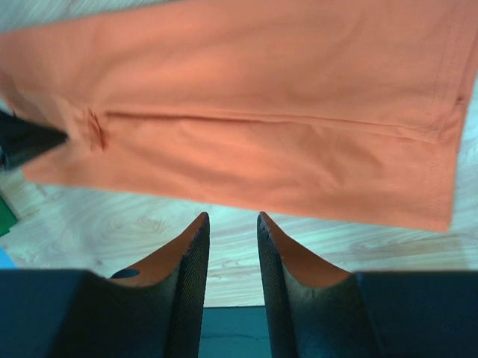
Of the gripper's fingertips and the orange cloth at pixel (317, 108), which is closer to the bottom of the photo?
the gripper's fingertips
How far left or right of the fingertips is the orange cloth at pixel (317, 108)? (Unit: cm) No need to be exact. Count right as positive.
+7
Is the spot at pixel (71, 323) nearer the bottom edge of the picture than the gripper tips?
yes
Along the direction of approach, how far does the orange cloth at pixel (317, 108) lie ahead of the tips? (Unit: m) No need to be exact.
0.13
